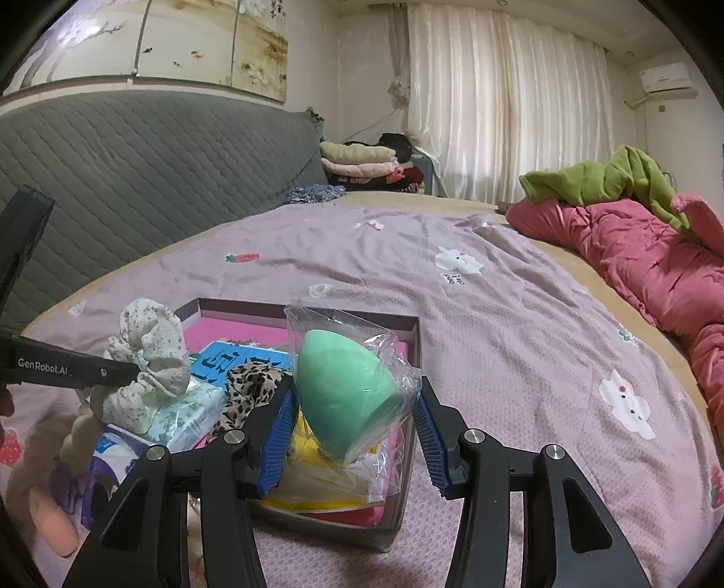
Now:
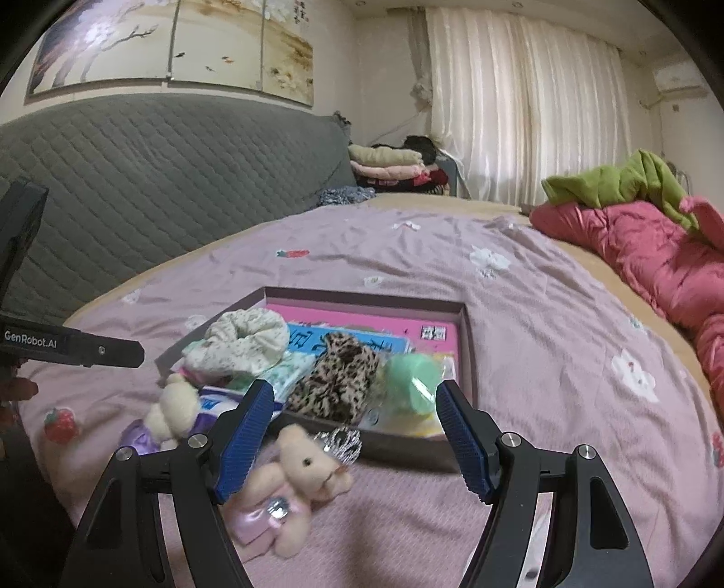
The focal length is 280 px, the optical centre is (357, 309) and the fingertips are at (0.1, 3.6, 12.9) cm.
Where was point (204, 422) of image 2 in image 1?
[96, 466]
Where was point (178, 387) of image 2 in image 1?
[86, 420]
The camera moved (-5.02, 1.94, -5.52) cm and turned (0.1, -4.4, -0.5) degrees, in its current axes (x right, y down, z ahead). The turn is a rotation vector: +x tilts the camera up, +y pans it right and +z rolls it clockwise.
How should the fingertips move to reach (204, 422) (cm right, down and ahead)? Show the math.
Same point in image 1: (96, 466)
Lens distortion: too large to triangulate
Depth ≈ 16.2 cm
Right of the camera ≈ -10.6 cm
Down from the camera ≈ 7.8 cm
From the fingertips = (right, down, depth) − fingertips = (-10.6, 7.8, 16.2) − (0.1, 3.6, 12.9) = (-10.7, 4.2, 3.3) cm
Is that point where the fingertips would close? no
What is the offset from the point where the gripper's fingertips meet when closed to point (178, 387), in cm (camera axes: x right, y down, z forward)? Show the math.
Same point in image 1: (86, 420)
Lens distortion: too large to triangulate
Depth ≈ 19.8 cm
Right of the camera ≈ -15.4 cm
Down from the camera ≈ 6.7 cm
From the fingertips = (right, down, depth) − fingertips = (-15.4, 6.7, 19.8) − (0.1, 3.6, 12.9) = (-15.5, 3.1, 6.9) cm
Is that point where the fingertips would close? no
